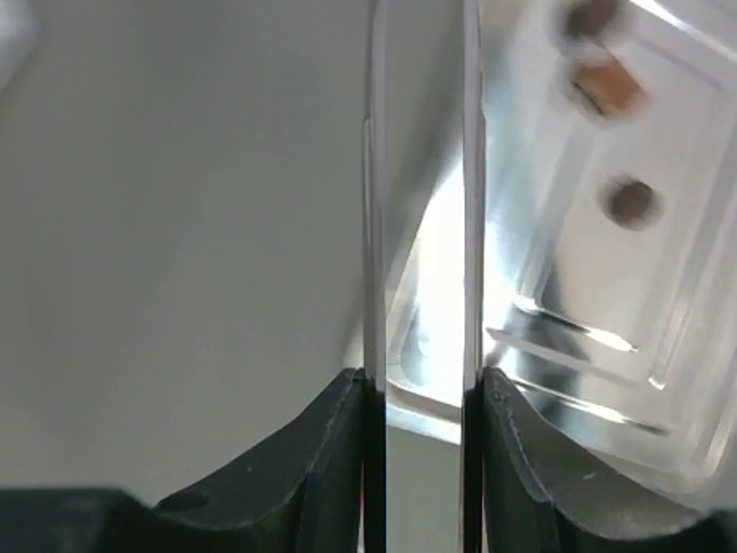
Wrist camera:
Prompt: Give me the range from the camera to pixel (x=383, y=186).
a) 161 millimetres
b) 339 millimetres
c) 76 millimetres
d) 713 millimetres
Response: b

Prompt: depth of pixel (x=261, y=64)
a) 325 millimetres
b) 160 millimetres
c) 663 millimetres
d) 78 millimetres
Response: a

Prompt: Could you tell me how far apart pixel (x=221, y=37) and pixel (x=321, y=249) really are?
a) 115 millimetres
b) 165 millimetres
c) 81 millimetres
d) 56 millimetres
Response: a

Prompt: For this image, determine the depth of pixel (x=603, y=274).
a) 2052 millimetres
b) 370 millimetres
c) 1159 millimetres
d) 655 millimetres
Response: b

